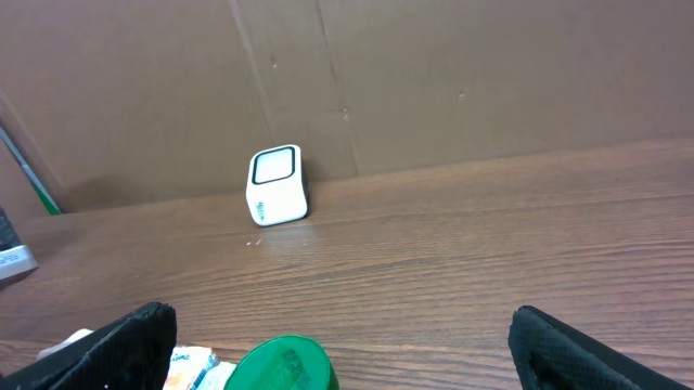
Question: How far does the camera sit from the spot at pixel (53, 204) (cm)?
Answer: 91.4 cm from the camera.

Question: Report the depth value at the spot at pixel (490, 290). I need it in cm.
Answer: 32.8 cm or so.

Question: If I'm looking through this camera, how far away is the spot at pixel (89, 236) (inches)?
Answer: That's 27.7 in.

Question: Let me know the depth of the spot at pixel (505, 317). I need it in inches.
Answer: Close to 11.7 in.

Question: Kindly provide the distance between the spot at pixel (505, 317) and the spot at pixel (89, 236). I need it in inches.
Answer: They're about 30.2 in apart.

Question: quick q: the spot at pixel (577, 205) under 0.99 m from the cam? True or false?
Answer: true

